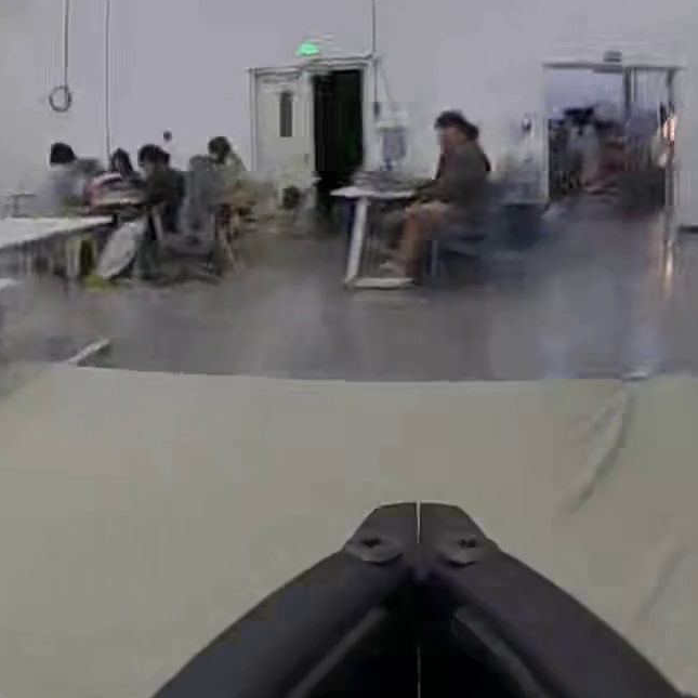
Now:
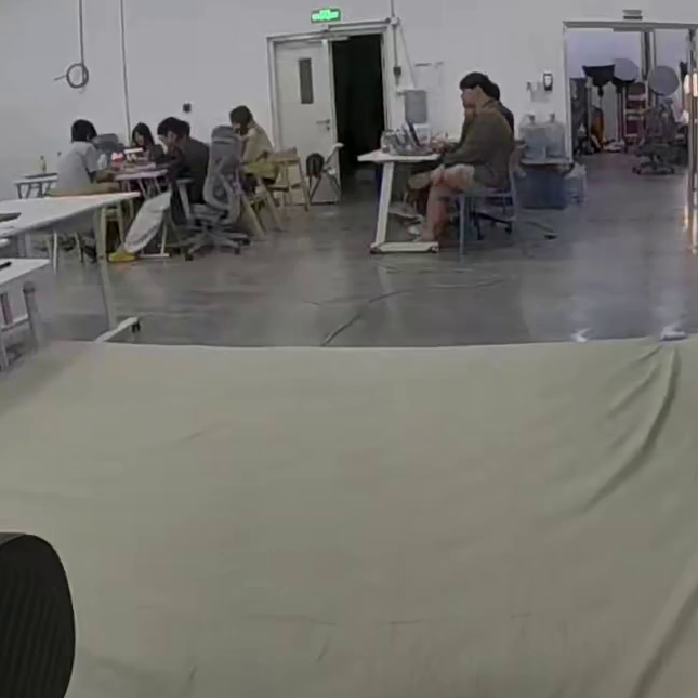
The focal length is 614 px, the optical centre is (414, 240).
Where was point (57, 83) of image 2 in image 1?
[41, 105]
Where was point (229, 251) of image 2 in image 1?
[203, 280]
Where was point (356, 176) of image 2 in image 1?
[332, 211]
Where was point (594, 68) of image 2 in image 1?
[574, 110]
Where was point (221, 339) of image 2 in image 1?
[189, 367]
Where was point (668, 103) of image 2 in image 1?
[647, 146]
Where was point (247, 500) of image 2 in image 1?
[193, 523]
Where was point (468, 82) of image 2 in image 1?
[443, 120]
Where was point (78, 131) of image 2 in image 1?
[57, 154]
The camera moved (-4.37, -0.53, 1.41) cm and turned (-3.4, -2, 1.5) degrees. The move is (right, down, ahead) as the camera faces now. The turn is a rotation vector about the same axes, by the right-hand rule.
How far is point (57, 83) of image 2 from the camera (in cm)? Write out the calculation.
In image 1: (41, 105)
Lens distortion: too large to triangulate
Depth ≈ 722.8 cm
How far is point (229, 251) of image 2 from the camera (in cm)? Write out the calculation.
In image 1: (203, 280)
Lens distortion: too large to triangulate
Depth ≈ 511.3 cm
